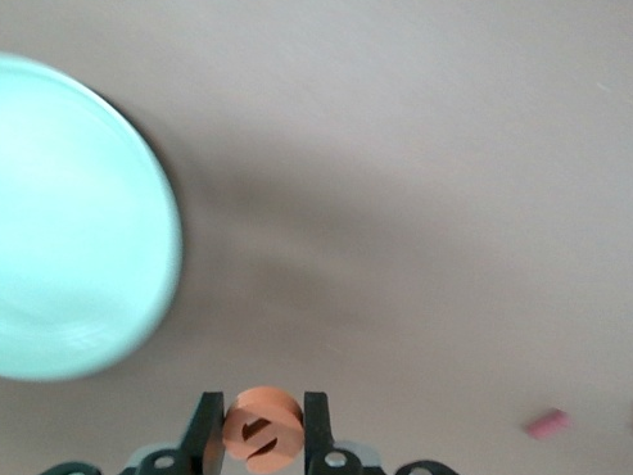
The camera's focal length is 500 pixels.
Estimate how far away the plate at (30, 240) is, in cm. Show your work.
Real span ~ 19.6 cm
Edges: (30, 60), (30, 379)
Apparent span = 379 - 60 = 319 px
Depth = focal length * real span / apparent span = 500 * 19.6 / 319 = 30.7 cm
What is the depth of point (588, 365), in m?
0.345
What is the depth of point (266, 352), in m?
0.342
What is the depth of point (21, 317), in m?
0.328
